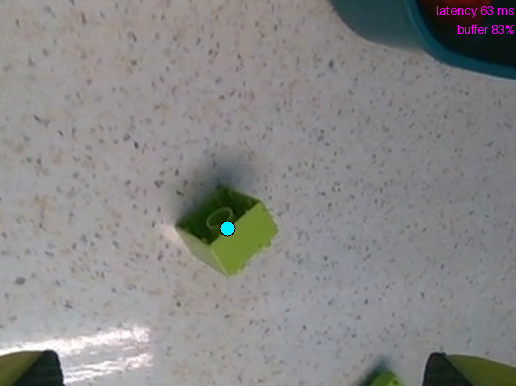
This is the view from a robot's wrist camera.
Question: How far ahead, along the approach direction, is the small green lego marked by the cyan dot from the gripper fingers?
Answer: 15 cm

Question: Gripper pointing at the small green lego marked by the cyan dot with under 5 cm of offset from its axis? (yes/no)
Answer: no

